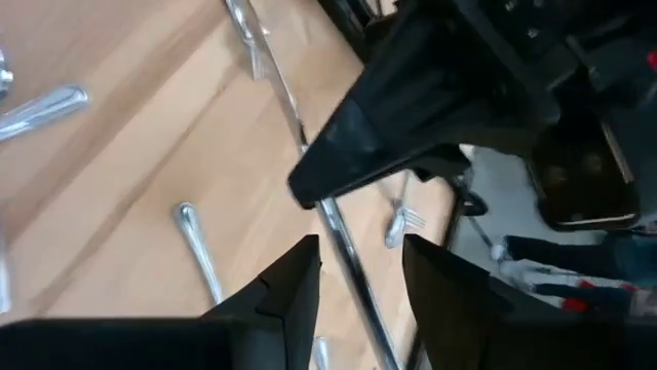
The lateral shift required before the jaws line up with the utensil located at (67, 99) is 22.1 cm to the left.
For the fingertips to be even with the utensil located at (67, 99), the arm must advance 17.4 cm.
